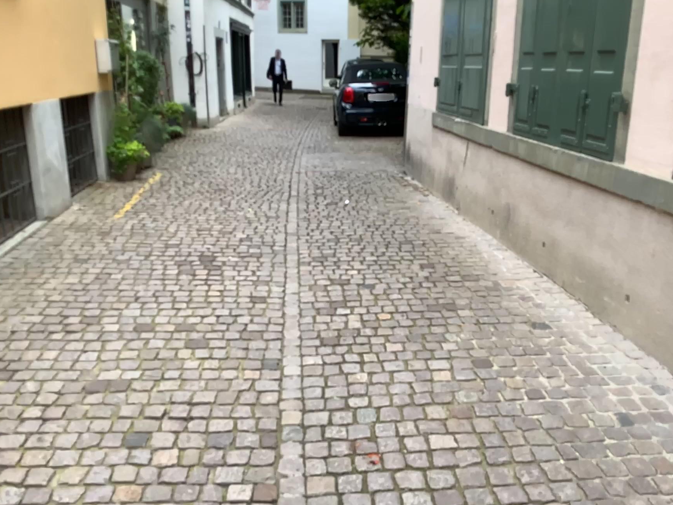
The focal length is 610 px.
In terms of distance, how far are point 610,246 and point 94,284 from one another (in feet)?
10.5

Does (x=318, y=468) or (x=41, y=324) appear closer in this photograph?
(x=318, y=468)

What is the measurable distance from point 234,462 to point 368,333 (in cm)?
124

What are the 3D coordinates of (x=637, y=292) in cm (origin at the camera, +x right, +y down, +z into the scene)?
(152, 20, 310)

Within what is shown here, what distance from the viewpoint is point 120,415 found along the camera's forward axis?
2573mm

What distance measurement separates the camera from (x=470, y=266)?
4.43 metres

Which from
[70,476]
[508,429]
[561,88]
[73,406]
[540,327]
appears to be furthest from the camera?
[561,88]

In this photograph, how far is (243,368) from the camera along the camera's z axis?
9.80 feet

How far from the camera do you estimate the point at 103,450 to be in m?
2.35

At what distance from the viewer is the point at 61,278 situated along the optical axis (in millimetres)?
4139

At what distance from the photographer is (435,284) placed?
13.4ft

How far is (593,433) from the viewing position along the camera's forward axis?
242 cm

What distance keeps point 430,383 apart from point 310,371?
0.58m

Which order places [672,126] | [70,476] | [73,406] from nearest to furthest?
[70,476] < [73,406] < [672,126]

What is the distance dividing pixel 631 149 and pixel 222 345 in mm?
2339

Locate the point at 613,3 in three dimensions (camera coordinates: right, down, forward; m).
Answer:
(1.46, -1.31, 3.21)

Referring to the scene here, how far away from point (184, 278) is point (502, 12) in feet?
10.7

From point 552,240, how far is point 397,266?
1079 millimetres

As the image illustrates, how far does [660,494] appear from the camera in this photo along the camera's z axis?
2059 millimetres

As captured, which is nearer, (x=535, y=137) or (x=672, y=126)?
(x=672, y=126)

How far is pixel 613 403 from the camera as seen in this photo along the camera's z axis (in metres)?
2.61

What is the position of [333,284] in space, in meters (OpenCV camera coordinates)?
(-0.02, 0.21, 4.10)

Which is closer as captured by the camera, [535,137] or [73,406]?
[73,406]
